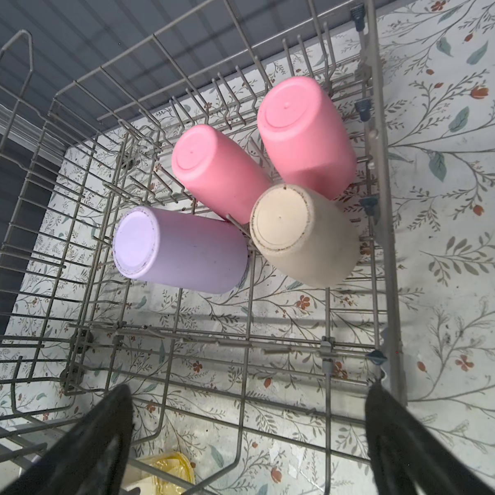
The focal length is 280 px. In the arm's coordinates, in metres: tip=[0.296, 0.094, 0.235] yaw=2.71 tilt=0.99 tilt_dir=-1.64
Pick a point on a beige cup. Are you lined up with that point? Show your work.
Beige cup: pixel (300, 235)
Going straight down, the gripper lands at: (346, 384)
Gap right in the picture ≈ 0.003 m
Gap up in the picture ≈ 0.089 m
Picture right, in the arm's axes = (cos(yaw), sin(yaw)) = (cos(2.71), sin(2.71)) = (-0.908, 0.418)
Picture up, in the arm's axes = (-sin(yaw), cos(yaw)) = (-0.418, -0.908)
Move = gap right × picture right + gap up × picture up = 0.003 × (-0.908, 0.418) + 0.089 × (-0.418, -0.908) = (-0.040, -0.080) m
New position = tip + move = (0.296, 0.094) + (-0.040, -0.080) = (0.256, 0.014) m
Length of the move = √((-0.040)² + (-0.080)²) = 0.089 m
Lined up (within 0.02 m)? 0.089 ≥ 0.02, so no
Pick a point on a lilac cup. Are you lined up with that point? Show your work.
Lilac cup: pixel (175, 248)
Going straight down, the gripper lands at: (346, 384)
Gap right in the picture ≈ -0.109 m
Gap up in the picture ≈ 0.103 m
Picture right, in the arm's axes = (cos(yaw), sin(yaw)) = (cos(2.71), sin(2.71)) = (-0.908, 0.418)
Picture up, in the arm's axes = (-sin(yaw), cos(yaw)) = (-0.418, -0.908)
Move = gap right × picture right + gap up × picture up = -0.109 × (-0.908, 0.418) + 0.103 × (-0.418, -0.908) = (0.056, -0.139) m
New position = tip + move = (0.296, 0.094) + (0.056, -0.139) = (0.352, -0.045) m
Length of the move = √(0.056² + (-0.139)²) = 0.150 m
Lined up (within 0.02 m)? 0.150 ≥ 0.02, so no
